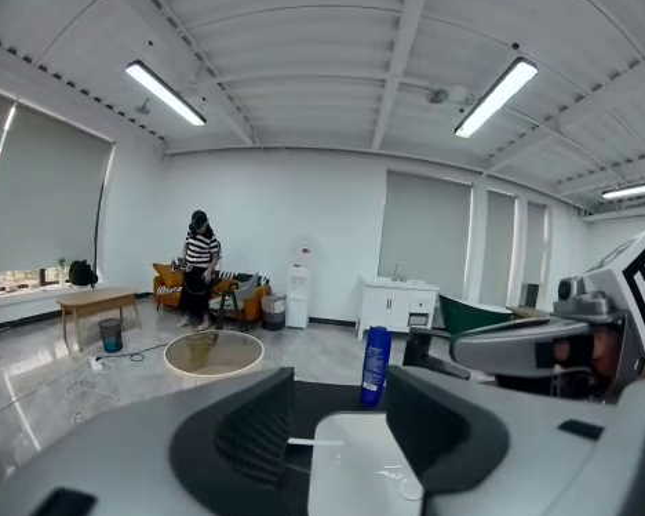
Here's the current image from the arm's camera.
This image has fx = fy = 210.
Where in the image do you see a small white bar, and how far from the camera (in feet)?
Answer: (309, 442), 0.9 ft
